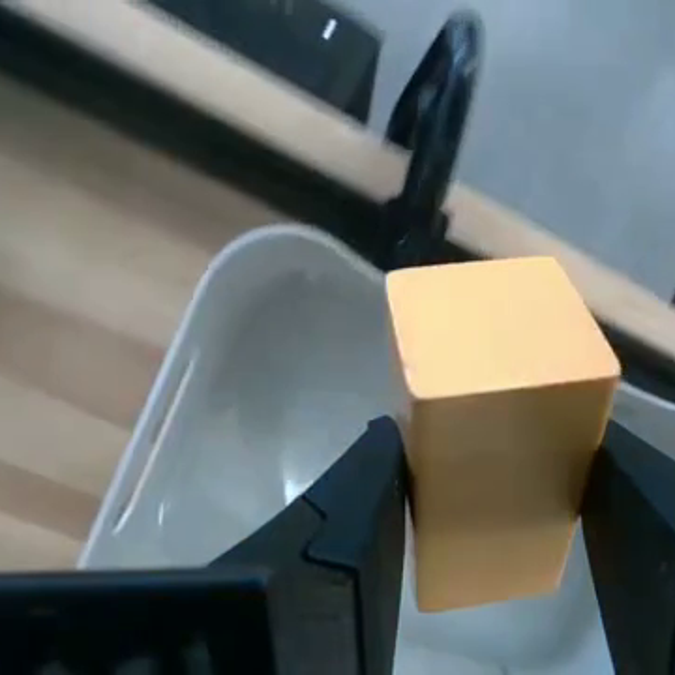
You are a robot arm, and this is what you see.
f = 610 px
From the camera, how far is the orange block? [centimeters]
8.2
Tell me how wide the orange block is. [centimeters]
2.8
